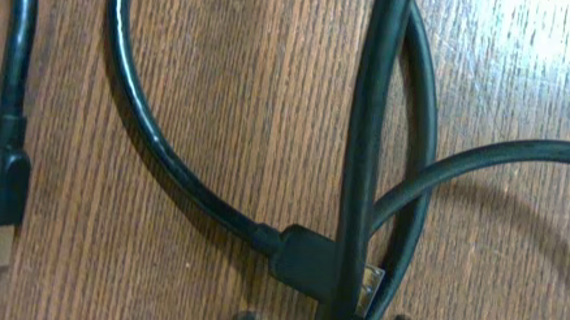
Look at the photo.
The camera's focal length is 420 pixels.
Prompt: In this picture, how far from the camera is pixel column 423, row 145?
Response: Approximately 11.8 cm.

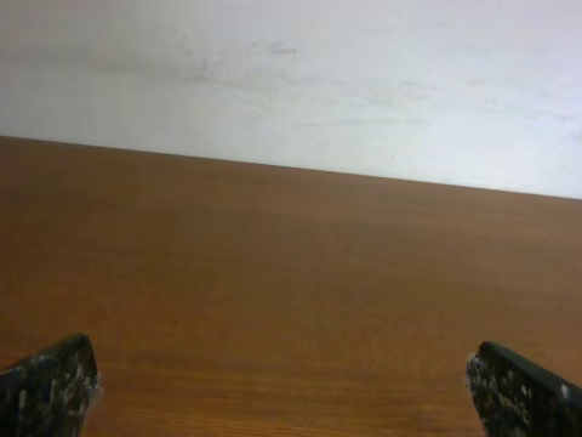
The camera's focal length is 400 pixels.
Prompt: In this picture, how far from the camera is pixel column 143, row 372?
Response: Approximately 27.8 cm.

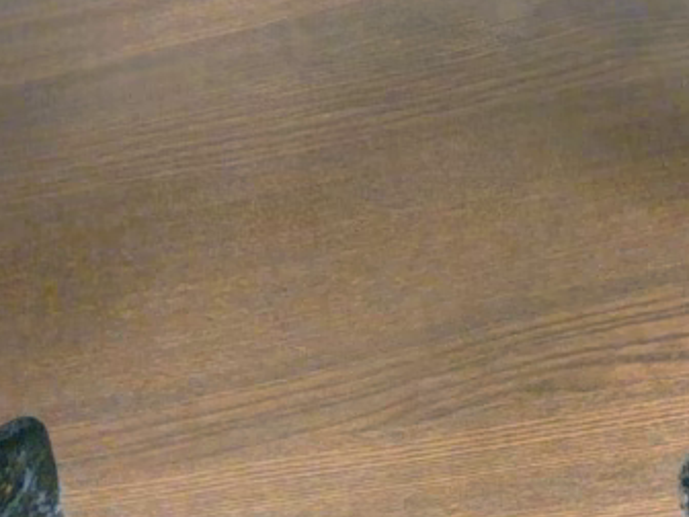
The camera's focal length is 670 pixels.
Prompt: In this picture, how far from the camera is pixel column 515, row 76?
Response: Approximately 39.4 cm.

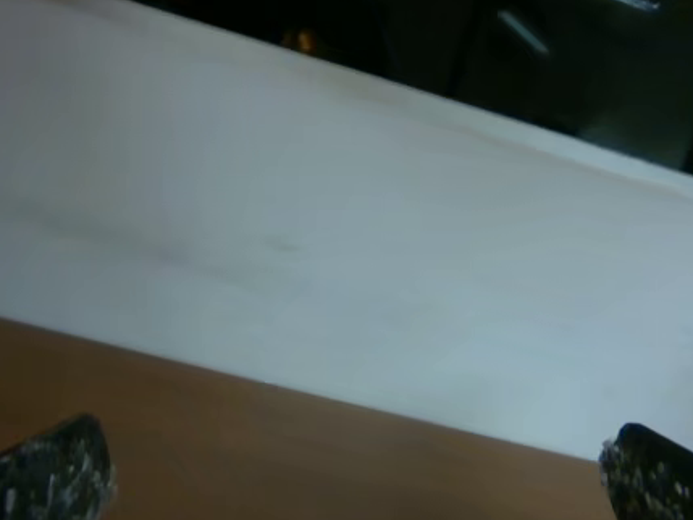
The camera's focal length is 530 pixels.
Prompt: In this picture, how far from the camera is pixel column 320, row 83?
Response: Approximately 57.5 cm.

